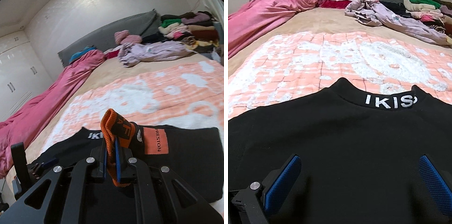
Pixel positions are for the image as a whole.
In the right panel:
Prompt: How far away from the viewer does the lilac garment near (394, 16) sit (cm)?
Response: ~72.2 cm

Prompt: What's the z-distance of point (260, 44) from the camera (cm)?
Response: ~43.2 cm

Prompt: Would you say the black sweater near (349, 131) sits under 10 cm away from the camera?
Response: no

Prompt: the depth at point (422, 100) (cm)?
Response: ~21.2 cm

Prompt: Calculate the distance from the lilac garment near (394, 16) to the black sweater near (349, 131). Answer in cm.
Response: ~90.2 cm

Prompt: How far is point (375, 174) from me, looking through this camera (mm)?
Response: ~132 mm

